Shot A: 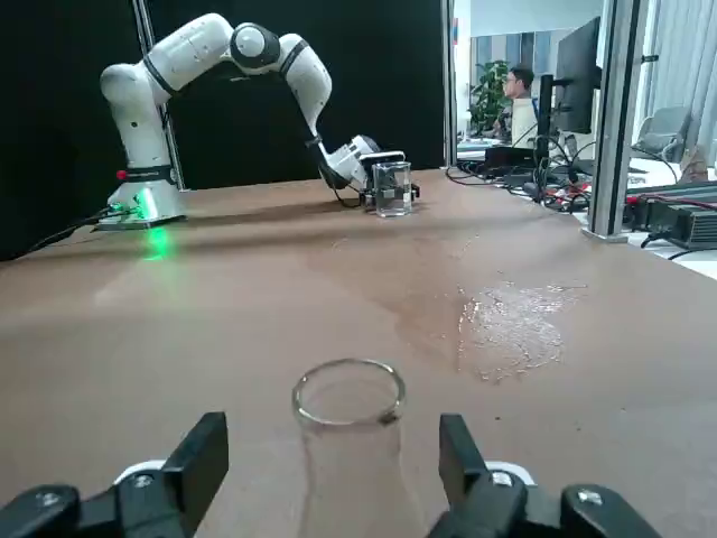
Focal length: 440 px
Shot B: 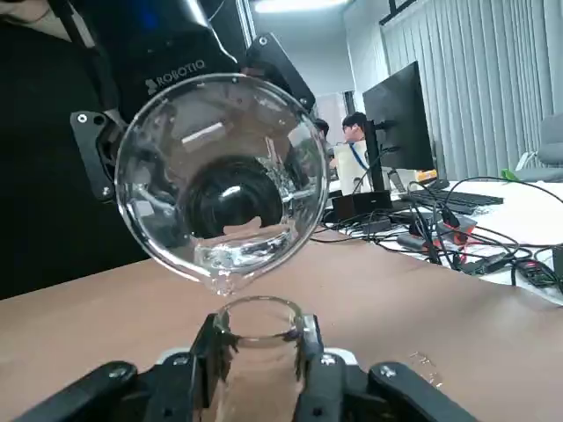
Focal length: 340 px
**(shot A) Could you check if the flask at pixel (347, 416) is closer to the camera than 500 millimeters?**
Yes

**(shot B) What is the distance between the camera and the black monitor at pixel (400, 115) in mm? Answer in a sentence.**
The camera is separated from the black monitor at pixel (400, 115) by 1126 millimeters.

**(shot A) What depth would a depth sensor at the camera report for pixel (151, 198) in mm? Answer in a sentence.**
From the lens, pixel (151, 198) is about 1140 millimeters away.

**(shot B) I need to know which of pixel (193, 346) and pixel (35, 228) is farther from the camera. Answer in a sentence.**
Between pixel (35, 228) and pixel (193, 346), the one that lies farther from the camera is pixel (35, 228).

